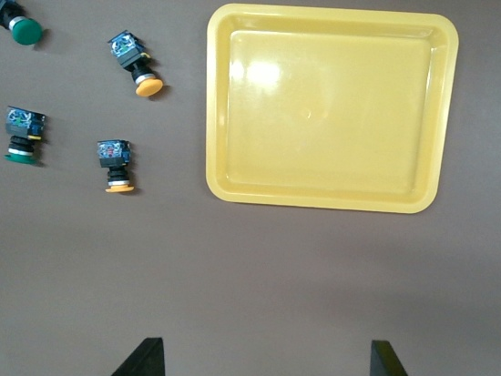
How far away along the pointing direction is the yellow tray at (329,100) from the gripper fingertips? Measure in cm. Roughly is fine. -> approximately 37 cm
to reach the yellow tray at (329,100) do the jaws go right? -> yes
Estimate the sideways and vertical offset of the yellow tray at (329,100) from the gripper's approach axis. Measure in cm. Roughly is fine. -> right 7 cm; up 19 cm
